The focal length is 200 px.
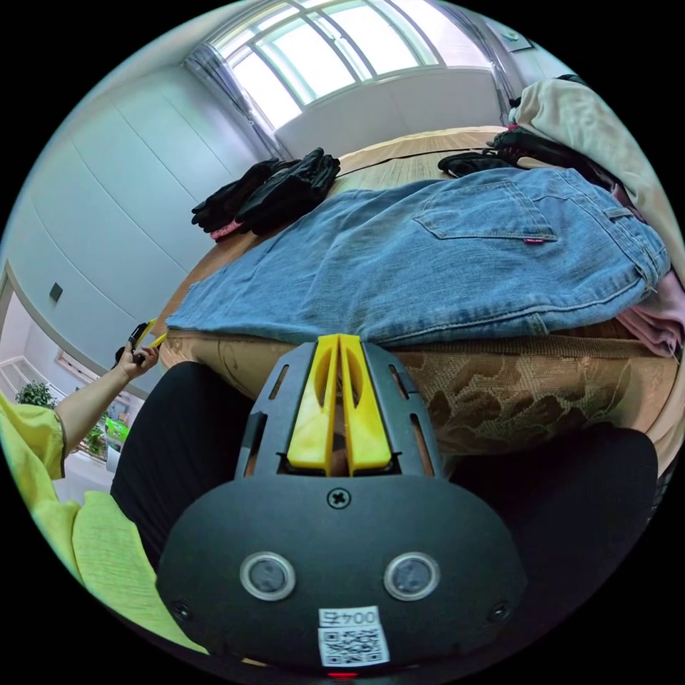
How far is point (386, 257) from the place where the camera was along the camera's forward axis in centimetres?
20.8

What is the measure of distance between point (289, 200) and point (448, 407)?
65.5 cm

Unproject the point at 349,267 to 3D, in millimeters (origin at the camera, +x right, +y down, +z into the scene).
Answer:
(5, -103, 232)

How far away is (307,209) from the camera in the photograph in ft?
1.681

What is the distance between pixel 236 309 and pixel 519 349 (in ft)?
1.312

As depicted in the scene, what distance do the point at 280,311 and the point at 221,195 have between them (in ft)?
3.615

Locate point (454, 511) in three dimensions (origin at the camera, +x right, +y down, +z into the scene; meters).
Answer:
(0.030, 0.045, 0.040)

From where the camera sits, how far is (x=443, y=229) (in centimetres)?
19.3

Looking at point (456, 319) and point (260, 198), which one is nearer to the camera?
point (456, 319)

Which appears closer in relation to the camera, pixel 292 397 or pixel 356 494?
pixel 356 494

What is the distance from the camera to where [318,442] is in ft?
0.217

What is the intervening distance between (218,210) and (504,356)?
134.1 centimetres

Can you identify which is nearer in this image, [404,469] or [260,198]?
[404,469]

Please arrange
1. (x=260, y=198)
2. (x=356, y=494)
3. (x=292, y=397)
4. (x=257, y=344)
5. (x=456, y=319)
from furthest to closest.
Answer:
(x=260, y=198) > (x=257, y=344) > (x=456, y=319) > (x=292, y=397) > (x=356, y=494)

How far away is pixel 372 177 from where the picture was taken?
498mm

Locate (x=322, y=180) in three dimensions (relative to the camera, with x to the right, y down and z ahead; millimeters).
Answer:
(-70, -535, 493)

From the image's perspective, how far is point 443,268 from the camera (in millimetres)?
164

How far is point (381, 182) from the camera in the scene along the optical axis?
439mm

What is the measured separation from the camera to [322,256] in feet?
0.930

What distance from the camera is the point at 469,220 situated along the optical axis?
0.183 m

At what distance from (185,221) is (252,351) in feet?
6.857

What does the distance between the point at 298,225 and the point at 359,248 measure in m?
0.273

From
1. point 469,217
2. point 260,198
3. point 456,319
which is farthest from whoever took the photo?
point 260,198
